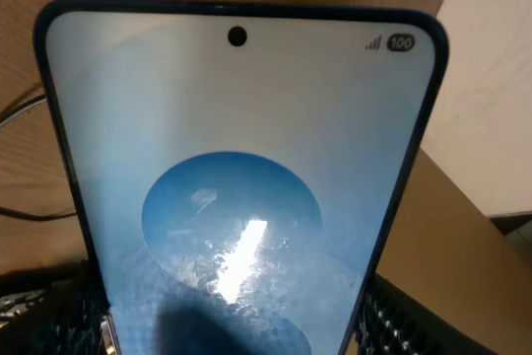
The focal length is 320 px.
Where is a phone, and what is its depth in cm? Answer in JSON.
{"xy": [240, 111], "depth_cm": 6.4}
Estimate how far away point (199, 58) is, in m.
0.060
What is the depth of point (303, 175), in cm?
7.0
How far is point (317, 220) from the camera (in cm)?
7.5
